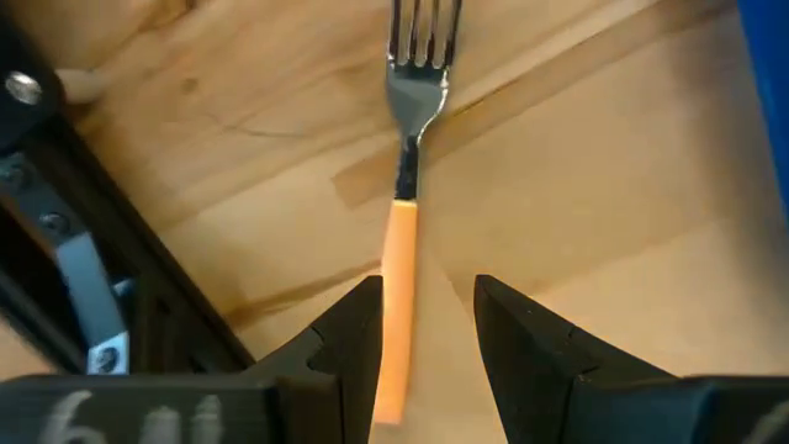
Query: Would the black frame rail near (86, 247) be in the half of this photo touching the neighbouring image if the neighbour went on the left?
Result: yes
Query: In a 1x2 grid whose cells are indexed by decreasing x, which cell contains the black frame rail near (86, 247), column 1 or column 0?
Result: column 1
